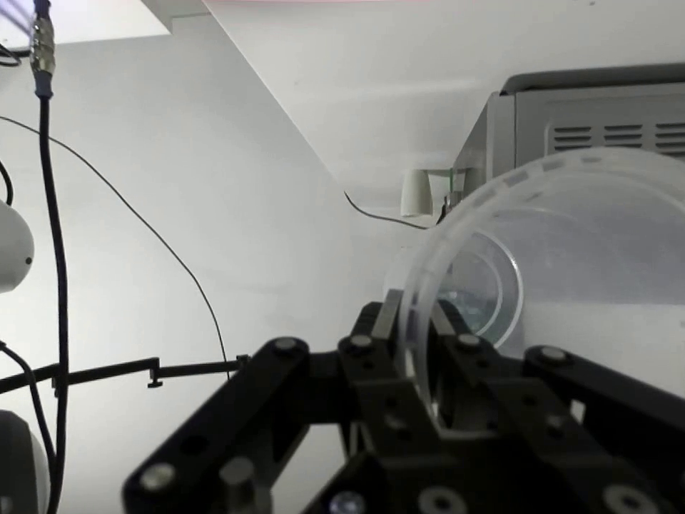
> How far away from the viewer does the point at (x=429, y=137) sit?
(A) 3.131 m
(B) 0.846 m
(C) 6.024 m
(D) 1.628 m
B
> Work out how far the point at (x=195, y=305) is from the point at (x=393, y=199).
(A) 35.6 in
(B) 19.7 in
A
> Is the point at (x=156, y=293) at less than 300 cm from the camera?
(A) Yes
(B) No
A
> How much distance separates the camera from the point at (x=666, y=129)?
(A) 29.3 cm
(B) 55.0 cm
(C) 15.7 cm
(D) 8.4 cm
B
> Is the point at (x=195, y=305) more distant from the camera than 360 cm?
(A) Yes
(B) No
B
